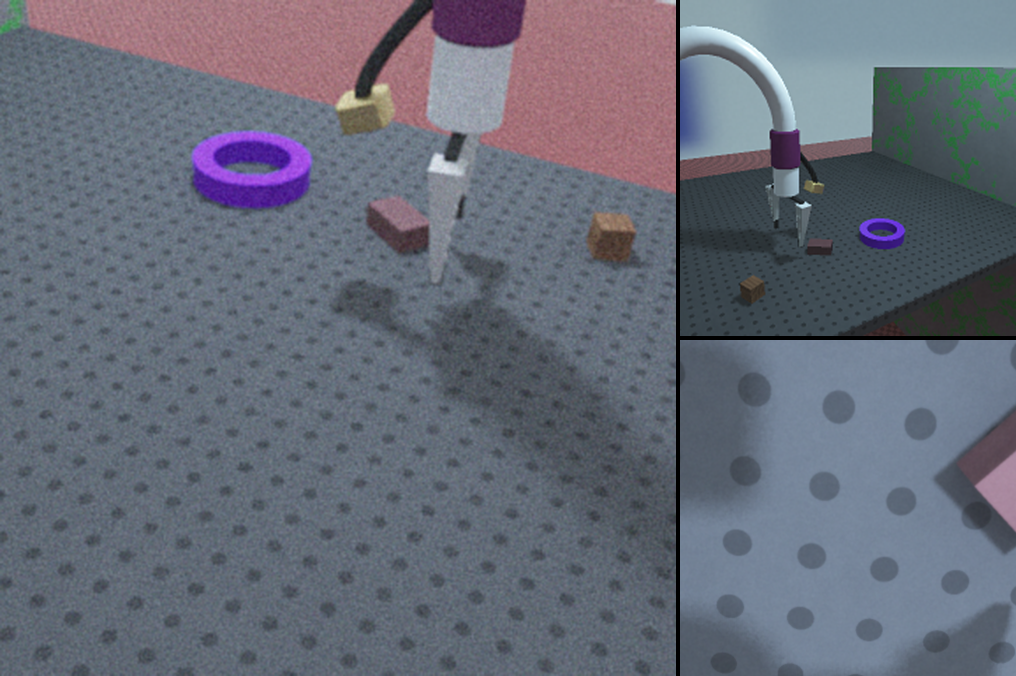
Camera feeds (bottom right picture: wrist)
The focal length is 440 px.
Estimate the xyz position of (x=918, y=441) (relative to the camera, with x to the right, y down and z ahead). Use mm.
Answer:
(20, -19, 123)

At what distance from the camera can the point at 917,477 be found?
127 millimetres

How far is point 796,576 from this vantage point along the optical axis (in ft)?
0.46

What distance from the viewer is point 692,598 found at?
14.3 centimetres

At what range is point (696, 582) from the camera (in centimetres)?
14.1

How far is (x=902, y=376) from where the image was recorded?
0.12m

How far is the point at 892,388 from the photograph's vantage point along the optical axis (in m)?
0.12

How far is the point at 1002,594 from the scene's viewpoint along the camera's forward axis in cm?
13.9

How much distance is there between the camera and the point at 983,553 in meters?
0.14

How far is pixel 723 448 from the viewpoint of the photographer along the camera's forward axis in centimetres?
12.6
